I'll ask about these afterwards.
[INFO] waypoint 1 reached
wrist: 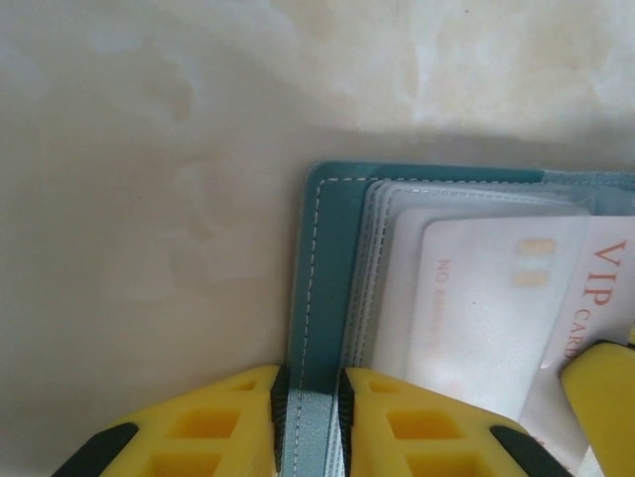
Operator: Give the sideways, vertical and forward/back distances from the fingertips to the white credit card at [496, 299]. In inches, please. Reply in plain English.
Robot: To land the fingertips on the white credit card at [496, 299], translate the gripper 1.8 inches right, 0.6 inches up and 0.5 inches forward.
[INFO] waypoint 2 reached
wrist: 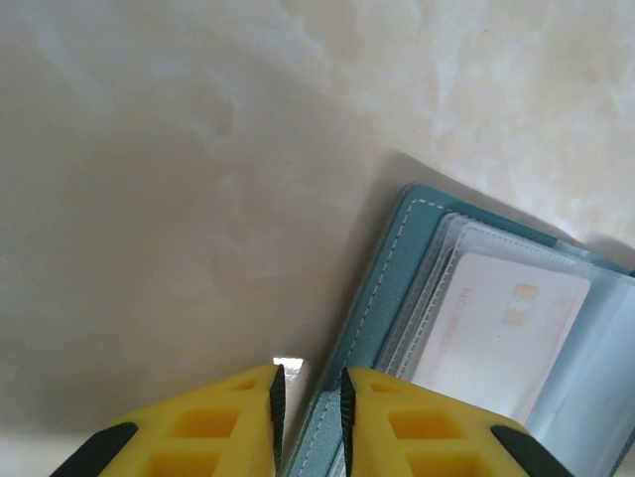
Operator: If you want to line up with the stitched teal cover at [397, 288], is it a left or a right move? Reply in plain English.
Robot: Relative to the end effector, the stitched teal cover at [397, 288] falls on the right.
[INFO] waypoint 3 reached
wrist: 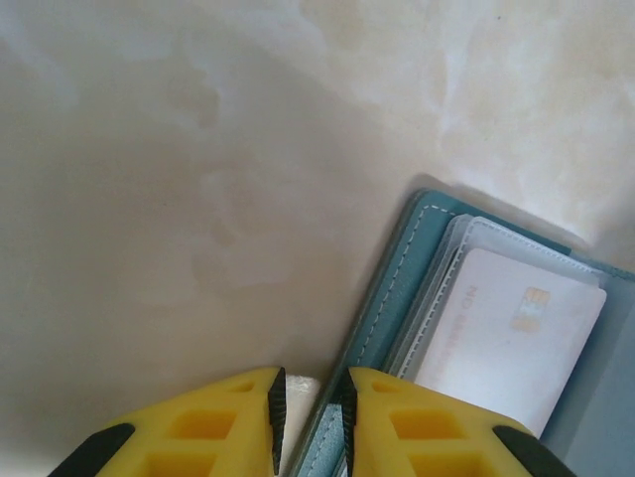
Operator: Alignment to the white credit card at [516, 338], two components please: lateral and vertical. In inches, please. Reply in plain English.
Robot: The lateral and vertical move bringing the gripper in line with the white credit card at [516, 338] is 2.0 inches right and 0.2 inches up.
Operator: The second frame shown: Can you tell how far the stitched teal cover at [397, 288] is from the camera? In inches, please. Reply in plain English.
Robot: Seen from the camera, the stitched teal cover at [397, 288] lies at a depth of 3.7 inches.
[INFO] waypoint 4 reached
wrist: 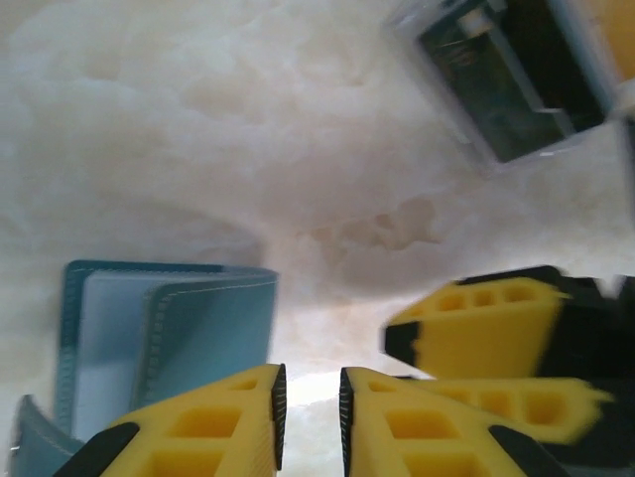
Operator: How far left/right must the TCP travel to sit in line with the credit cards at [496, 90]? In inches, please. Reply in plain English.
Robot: Laterally, the credit cards at [496, 90] lie away from the gripper tips by 3.5 inches right.
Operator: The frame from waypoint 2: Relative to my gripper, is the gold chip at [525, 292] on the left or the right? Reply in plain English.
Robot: The side of the gripper that the gold chip at [525, 292] is on is the right.
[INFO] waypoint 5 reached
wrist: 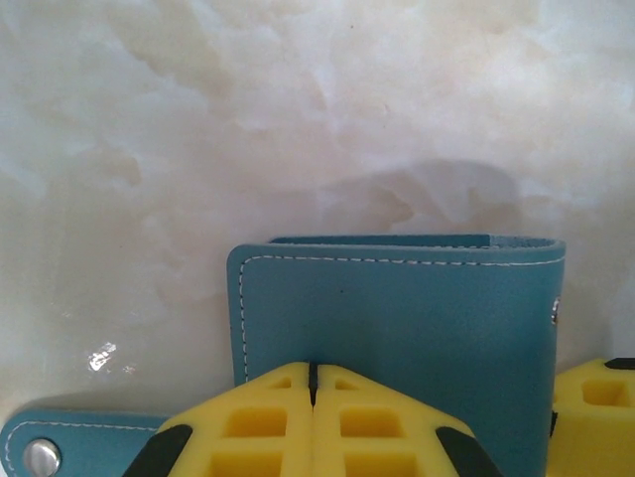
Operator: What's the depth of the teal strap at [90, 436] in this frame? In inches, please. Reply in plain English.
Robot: From the look of it, the teal strap at [90, 436] is 3.9 inches from the camera.
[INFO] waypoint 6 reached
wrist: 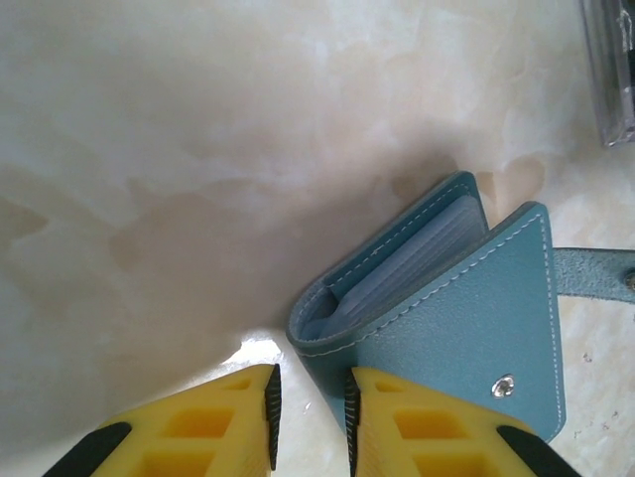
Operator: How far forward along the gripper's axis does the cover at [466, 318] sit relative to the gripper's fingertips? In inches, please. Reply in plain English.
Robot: For the fingertips to be even with the cover at [466, 318], the arm must advance 0.5 inches.
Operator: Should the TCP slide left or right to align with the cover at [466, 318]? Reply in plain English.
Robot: To grasp the cover at [466, 318], the jaws have to slide right.
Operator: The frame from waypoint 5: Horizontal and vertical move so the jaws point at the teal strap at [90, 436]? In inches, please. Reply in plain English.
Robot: Getting the TCP in line with the teal strap at [90, 436] takes 2.2 inches left and 0.6 inches down.
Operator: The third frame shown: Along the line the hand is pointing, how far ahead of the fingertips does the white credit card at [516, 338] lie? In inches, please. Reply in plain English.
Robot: Along the tool axis, the white credit card at [516, 338] sits beyond the tool tip by 0.4 inches.
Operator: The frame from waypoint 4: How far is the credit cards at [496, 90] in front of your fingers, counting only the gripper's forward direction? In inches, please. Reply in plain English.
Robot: Looking down the gripper's axis, the fingertips are behind the credit cards at [496, 90] by 5.3 inches.
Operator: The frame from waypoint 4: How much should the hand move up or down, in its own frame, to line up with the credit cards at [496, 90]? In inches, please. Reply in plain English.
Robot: On the wrist cam picture, the credit cards at [496, 90] are away from where the fingers aim, vertically, by 2.2 inches up.
